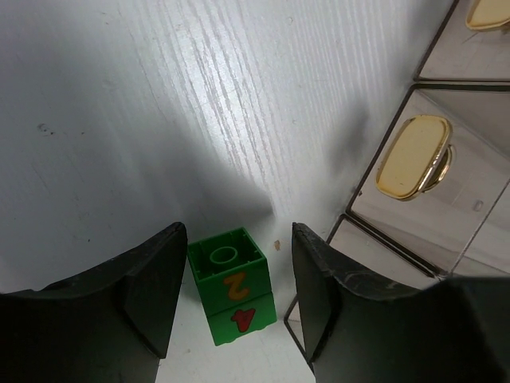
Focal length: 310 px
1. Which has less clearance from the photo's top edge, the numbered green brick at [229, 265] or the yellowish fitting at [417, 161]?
the yellowish fitting
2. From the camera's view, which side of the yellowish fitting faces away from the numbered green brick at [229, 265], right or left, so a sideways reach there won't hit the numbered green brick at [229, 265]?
right
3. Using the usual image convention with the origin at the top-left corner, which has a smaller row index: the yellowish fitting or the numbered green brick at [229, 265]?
the yellowish fitting
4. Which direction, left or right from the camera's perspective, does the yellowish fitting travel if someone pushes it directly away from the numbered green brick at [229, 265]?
right
